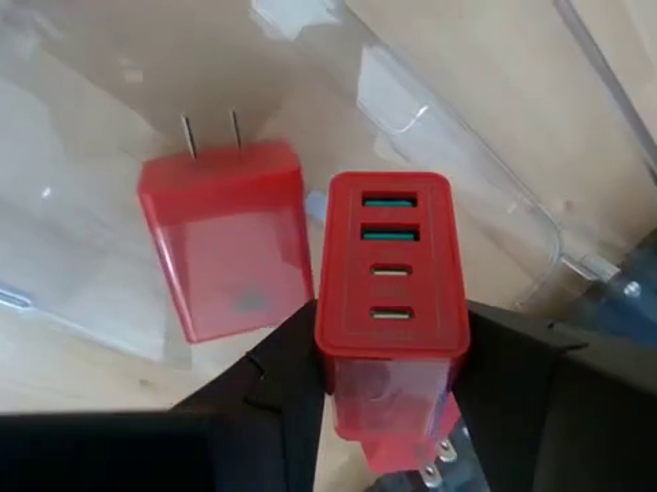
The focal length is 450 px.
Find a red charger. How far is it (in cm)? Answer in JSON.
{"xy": [389, 293], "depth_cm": 8.4}
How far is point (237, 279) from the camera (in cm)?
13.7
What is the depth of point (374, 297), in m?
0.08
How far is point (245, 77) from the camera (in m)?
0.14
